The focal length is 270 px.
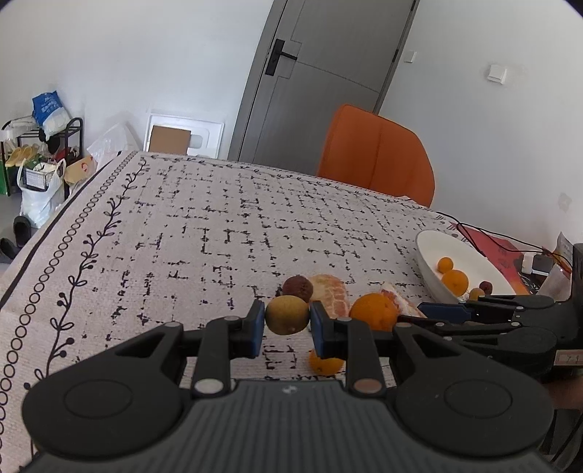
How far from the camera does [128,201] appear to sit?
0.276 meters

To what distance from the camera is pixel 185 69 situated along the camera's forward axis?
4.078 feet

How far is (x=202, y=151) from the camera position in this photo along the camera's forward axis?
154.9 centimetres

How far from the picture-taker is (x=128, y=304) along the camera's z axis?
0.564 feet

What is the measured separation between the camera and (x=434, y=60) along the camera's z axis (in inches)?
43.98

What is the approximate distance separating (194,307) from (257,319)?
99mm

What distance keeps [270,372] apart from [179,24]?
170.7 cm

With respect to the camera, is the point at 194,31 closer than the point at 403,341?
No

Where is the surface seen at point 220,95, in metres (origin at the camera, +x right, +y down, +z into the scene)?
(-0.407, -0.872, 1.394)

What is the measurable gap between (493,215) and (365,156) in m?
0.613

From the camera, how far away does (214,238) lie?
267mm

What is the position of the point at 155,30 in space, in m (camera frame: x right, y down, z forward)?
(-0.759, -1.209, 1.041)

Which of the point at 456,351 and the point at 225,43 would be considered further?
the point at 225,43

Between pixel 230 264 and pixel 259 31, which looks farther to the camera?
pixel 259 31

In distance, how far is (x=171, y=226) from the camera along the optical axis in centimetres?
26.2

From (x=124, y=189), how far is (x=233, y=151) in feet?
4.670

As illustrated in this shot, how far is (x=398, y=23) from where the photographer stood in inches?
49.42

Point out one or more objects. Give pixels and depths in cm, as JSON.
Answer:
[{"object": "grey door", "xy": [321, 80], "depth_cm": 144.8}, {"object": "small yellow-brown fruit", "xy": [287, 315], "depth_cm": 13.8}, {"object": "patterned tablecloth", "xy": [219, 226], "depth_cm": 28.7}]
